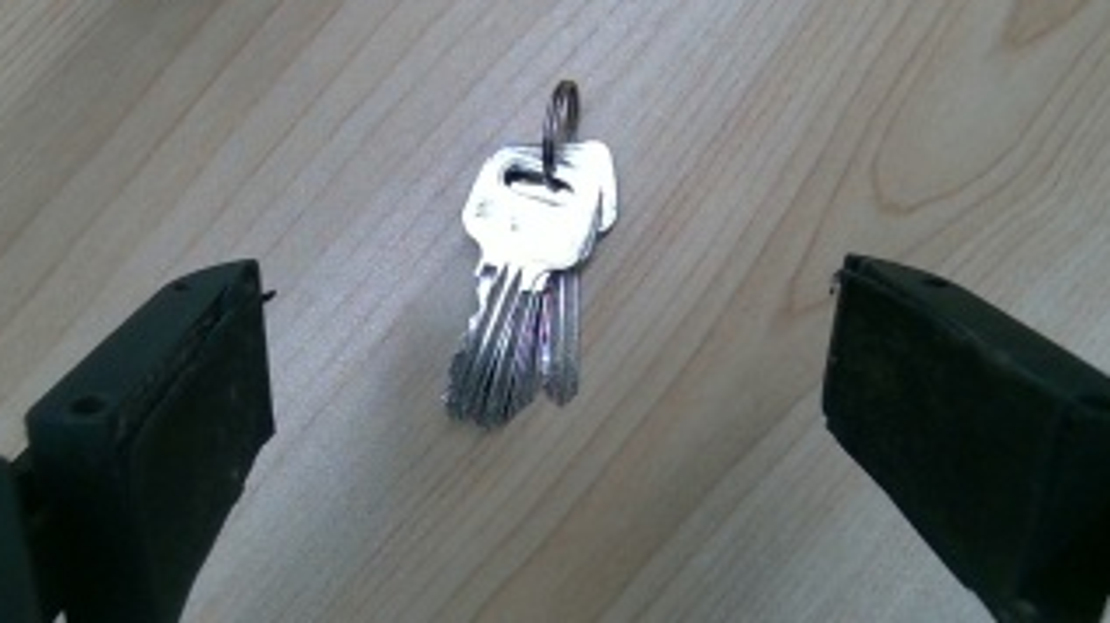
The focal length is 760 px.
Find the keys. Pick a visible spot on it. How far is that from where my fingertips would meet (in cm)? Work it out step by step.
Where the fingertips would meet: pixel (534, 309), depth ≈ 11.4 cm
Keys: pixel (530, 274), depth ≈ 14.4 cm
Ahead = object depth − fingertip depth = 14.4 − 11.4 = 3.0 cm
Right of the fingertips ≈ 0.2 cm
Down from the fingertips ≈ -0.5 cm
Straight-line distance = √(ahead² + right² + down²) = √(3.0² + 0.2² + (-0.5)²) = 3.0 cm
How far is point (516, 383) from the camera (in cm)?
14.6
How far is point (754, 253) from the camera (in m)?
0.149
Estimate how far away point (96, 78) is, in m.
0.163
